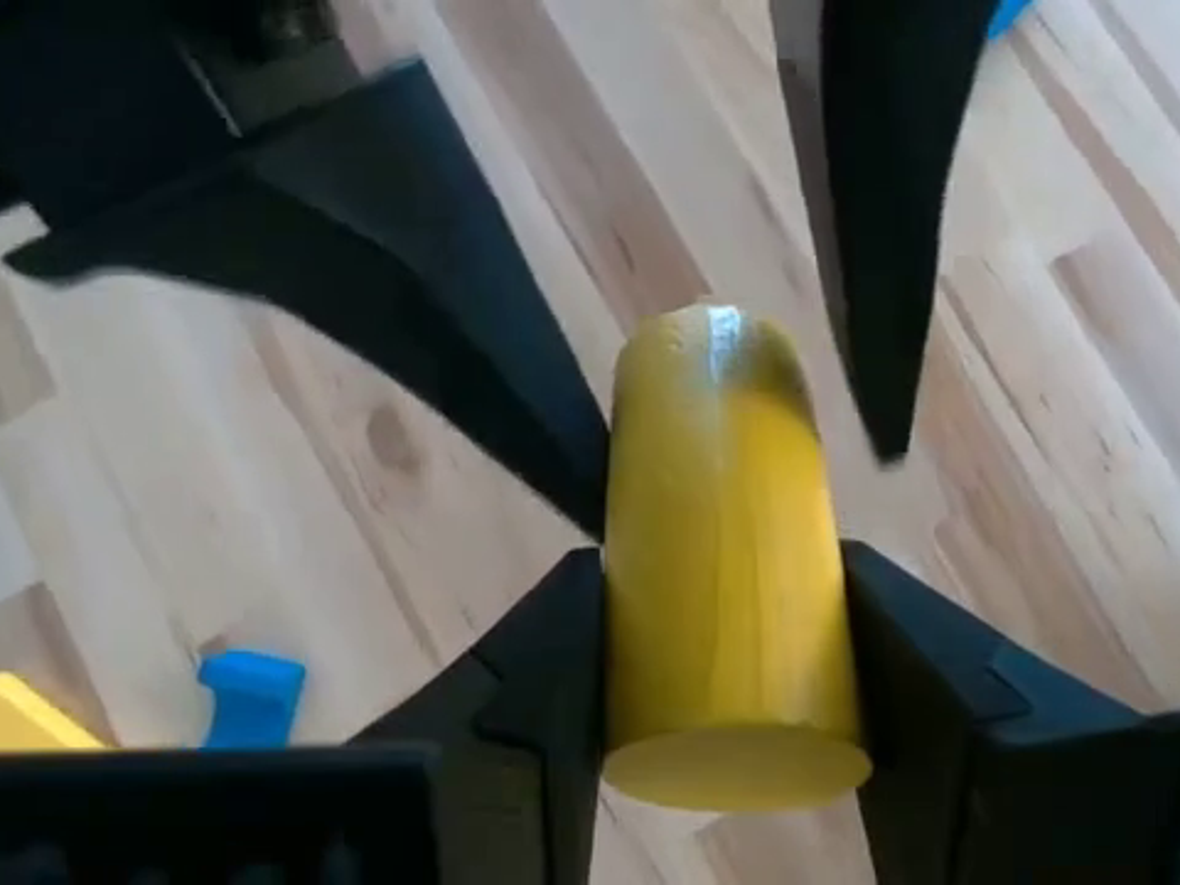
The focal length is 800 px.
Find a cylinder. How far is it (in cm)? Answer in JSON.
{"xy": [731, 662], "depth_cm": 8.0}
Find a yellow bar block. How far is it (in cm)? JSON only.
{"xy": [6, 721], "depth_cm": 31.3}
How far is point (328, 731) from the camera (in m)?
0.33
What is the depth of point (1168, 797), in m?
0.04
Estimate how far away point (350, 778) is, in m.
0.04
